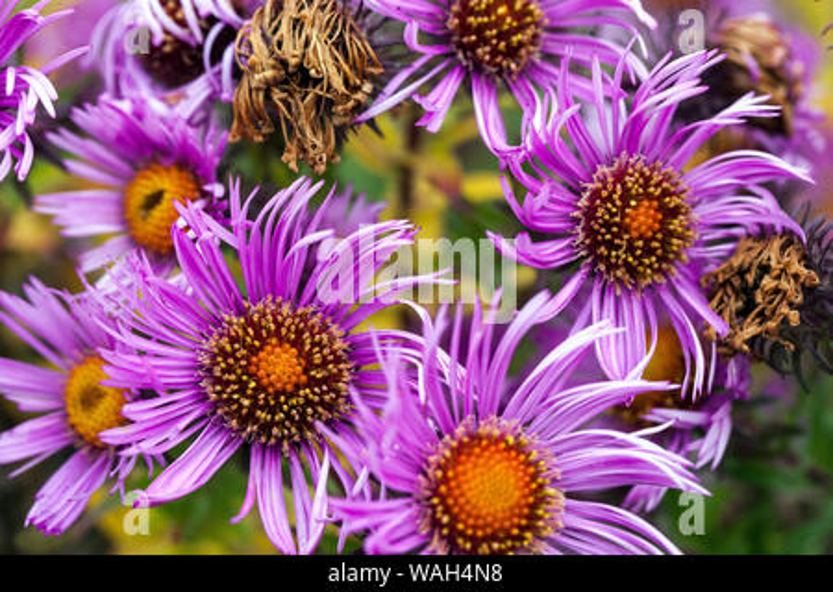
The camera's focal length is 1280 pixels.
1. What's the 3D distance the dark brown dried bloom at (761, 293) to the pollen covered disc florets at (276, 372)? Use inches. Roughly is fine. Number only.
2
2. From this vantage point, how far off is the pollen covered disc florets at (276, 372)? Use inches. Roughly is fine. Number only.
5
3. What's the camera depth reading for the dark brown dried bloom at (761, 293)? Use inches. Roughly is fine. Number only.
5
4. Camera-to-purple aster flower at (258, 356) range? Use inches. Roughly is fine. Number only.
5
